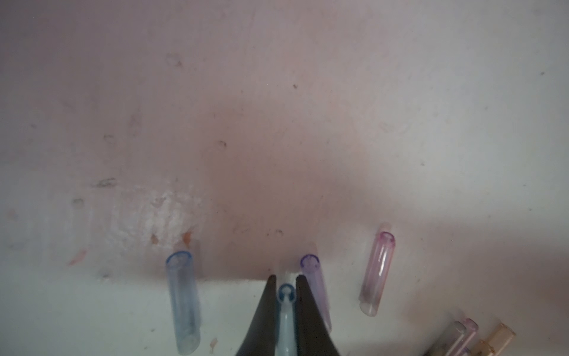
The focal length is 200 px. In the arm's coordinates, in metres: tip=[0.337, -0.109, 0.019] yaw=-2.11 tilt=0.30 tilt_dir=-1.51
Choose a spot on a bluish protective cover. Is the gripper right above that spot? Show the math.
Bluish protective cover: pixel (287, 297)
Going straight down, the gripper lands at: (285, 287)
Offset right in the picture ~ 0.001 m
Offset up in the picture ~ -0.003 m
Picture right, in the arm's axes = (cos(yaw), sin(yaw)) = (cos(-2.11), sin(-2.11)) = (-0.513, -0.858)
Picture up, in the arm's axes = (-sin(yaw), cos(yaw)) = (0.858, -0.513)
Move = offset right * picture right + offset up * picture up = 0.001 * (-0.513, -0.858) + (-0.003) * (0.858, -0.513) = (-0.003, 0.001) m
Goal = tip + move = (0.337, -0.109) + (-0.003, 0.001) = (0.334, -0.108) m
Distance to move = sqrt((-0.003)**2 + 0.001**2) = 0.003 m
Lined up (within 0.02 m)? 0.003 < 0.02, so yes
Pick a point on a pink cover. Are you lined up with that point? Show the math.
Pink cover: pixel (378, 273)
Going straight down, the gripper lands at: (285, 287)
Offset right in the picture ~ 0.058 m
Offset up in the picture ~ -0.010 m, ignoring height (the point only appears above the landing spot because of the viewpoint)
Picture right, in the arm's axes = (cos(yaw), sin(yaw)) = (cos(-2.11), sin(-2.11)) = (-0.513, -0.858)
Picture up, in the arm's axes = (-sin(yaw), cos(yaw)) = (0.858, -0.513)
Move = offset right * picture right + offset up * picture up = 0.058 * (-0.513, -0.858) + (-0.010) * (0.858, -0.513) = (-0.038, -0.045) m
Goal = tip + move = (0.337, -0.109) + (-0.038, -0.045) = (0.299, -0.154) m
Distance to move = sqrt((-0.038)**2 + (-0.045)**2) = 0.059 m
Lined up (within 0.02 m)? 0.059 >= 0.02, so no
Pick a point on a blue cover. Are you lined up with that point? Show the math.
Blue cover: pixel (182, 302)
Going straight down, the gripper lands at: (285, 287)
Offset right in the picture ~ -0.048 m
Offset up in the picture ~ -0.004 m
Picture right, in the arm's axes = (cos(yaw), sin(yaw)) = (cos(-2.11), sin(-2.11)) = (-0.513, -0.858)
Picture up, in the arm's axes = (-sin(yaw), cos(yaw)) = (0.858, -0.513)
Move = offset right * picture right + offset up * picture up = -0.048 * (-0.513, -0.858) + (-0.004) * (0.858, -0.513) = (0.021, 0.043) m
Goal = tip + move = (0.337, -0.109) + (0.021, 0.043) = (0.358, -0.066) m
Distance to move = sqrt(0.021**2 + 0.043**2) = 0.048 m
Lined up (within 0.02 m)? 0.048 >= 0.02, so no
